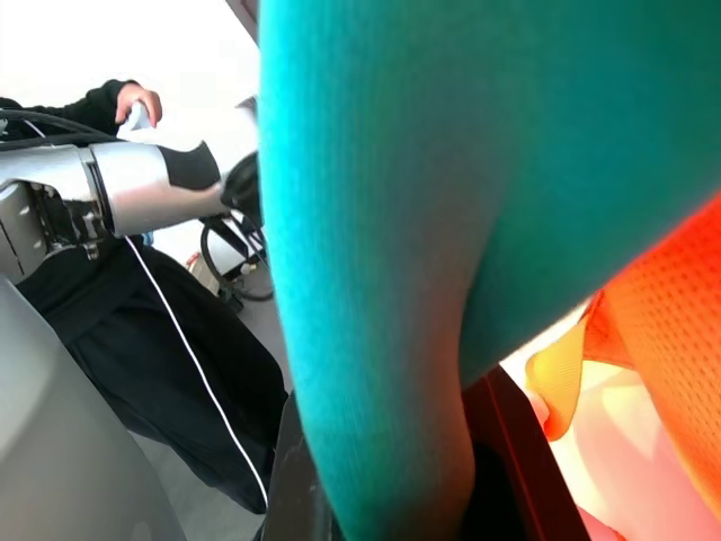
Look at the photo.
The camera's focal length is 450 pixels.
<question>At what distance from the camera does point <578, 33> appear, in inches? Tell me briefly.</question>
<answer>Depth: 2.0 inches.</answer>
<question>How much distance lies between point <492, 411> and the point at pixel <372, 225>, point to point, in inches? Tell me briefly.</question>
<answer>1.4 inches or so.</answer>
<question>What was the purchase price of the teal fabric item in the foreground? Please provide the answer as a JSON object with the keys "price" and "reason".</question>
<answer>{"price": null, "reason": "The price cannot be determined from the photo."}</answer>
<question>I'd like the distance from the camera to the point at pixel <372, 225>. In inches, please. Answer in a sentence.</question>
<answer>I'd say 2.0 inches.</answer>
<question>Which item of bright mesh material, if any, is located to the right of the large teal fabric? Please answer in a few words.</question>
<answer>An orange mesh item with a yellow-orange strap.</answer>
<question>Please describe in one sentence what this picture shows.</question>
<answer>A large piece of teal fabric fills the foreground in front of a dark gripper, with an orange mesh item on the right and, on the left, silver-grey robotic equipment with cables near a person dressed in black.</answer>
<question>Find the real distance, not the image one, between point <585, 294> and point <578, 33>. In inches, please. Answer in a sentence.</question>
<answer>That's roughly 1.3 inches.</answer>
